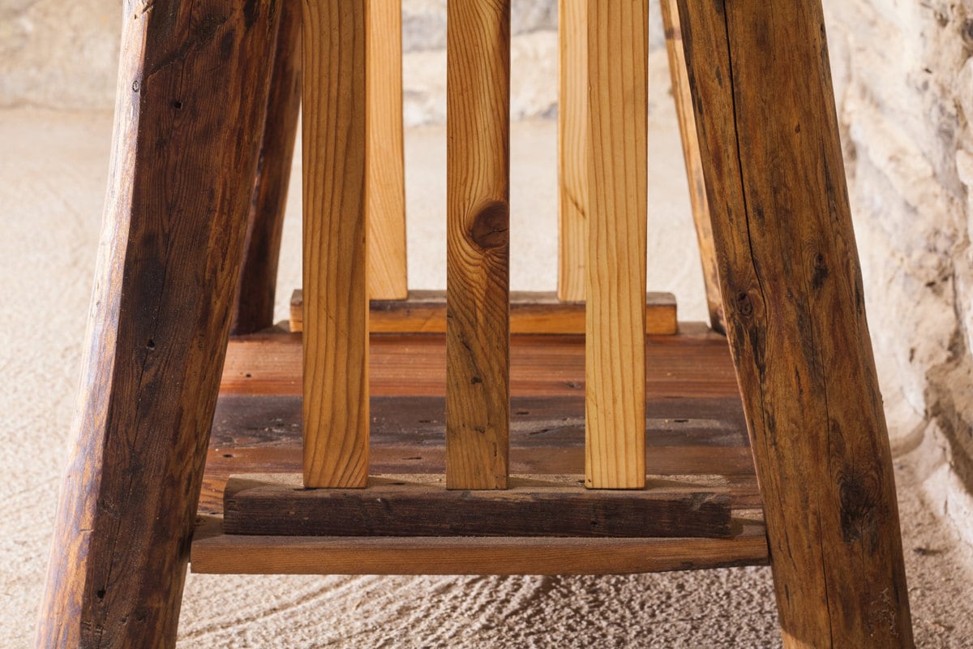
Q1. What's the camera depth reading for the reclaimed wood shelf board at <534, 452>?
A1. Depth: 1.251 meters.

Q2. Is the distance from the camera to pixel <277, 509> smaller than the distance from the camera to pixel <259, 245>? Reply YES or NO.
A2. YES

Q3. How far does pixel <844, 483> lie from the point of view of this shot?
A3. Pixel <844, 483> sits about 1.032 meters away.

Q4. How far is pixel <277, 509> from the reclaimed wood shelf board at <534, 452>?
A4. About 0.252 meters.

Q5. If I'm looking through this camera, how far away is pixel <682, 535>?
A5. 1.063 meters.

